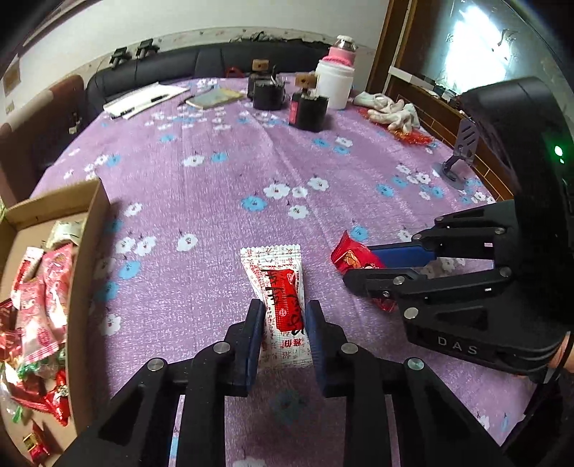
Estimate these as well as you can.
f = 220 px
### Which lies at the greater depth: the point at [207, 99] or the point at [393, 382]?
the point at [207, 99]

### Given the point at [430, 102] and the point at [340, 155], return the one closer to the camera.
the point at [340, 155]

### I want to know how far the point at [281, 79] is from the camera. (Unit: cm)
34.1 cm

